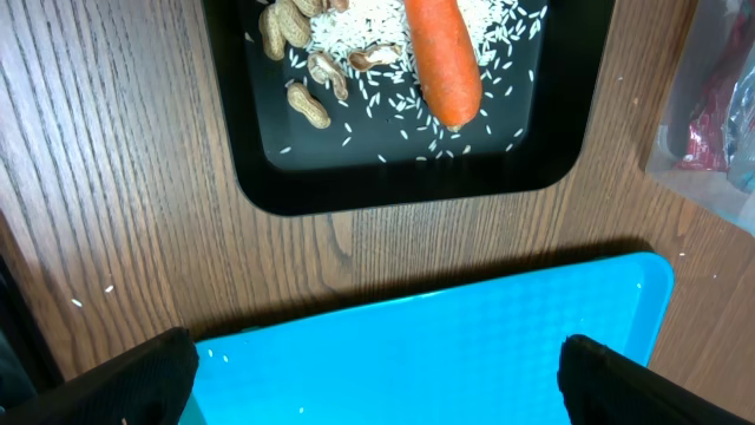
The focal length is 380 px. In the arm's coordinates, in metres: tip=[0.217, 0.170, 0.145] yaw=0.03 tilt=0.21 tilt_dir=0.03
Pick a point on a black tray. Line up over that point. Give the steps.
Black tray: pixel (326, 181)
Spot straight below the gripper: (324, 160)
Error right in the image: about 0.000 m
Error up in the image: about -0.010 m
Image right, in the arm's axes = (cos(yaw), sin(yaw)) = (cos(0.03), sin(0.03)) = (1.000, 0.030)
Image up, in the arm's axes = (-sin(yaw), cos(yaw)) = (-0.030, 1.000)
Move = error right * image right + error up * image up = 0.000 * (1.000, 0.030) + (-0.010) * (-0.030, 1.000) = (0.000, -0.010) m
New position = tip + move = (0.217, 0.170) + (0.000, -0.010) = (0.217, 0.160) m
Length of the move = sqrt(0.000^2 + (-0.010)^2) = 0.010 m
Lined up to begin with (within 0.02 m)? 0.010 < 0.02, so yes
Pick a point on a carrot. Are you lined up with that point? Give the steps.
Carrot: pixel (444, 51)
Spot straight below the gripper: (324, 160)
Error right in the image: about 0.059 m
Error up in the image: about 0.062 m
Image right, in the arm's axes = (cos(yaw), sin(yaw)) = (cos(0.03), sin(0.03)) = (1.000, 0.030)
Image up, in the arm's axes = (-sin(yaw), cos(yaw)) = (-0.030, 1.000)
Move = error right * image right + error up * image up = 0.059 * (1.000, 0.030) + 0.062 * (-0.030, 1.000) = (0.057, 0.064) m
New position = tip + move = (0.217, 0.170) + (0.057, 0.064) = (0.274, 0.234) m
Length of the move = sqrt(0.057^2 + 0.064^2) = 0.086 m
Lined up (within 0.02 m)? 0.086 >= 0.02, so no
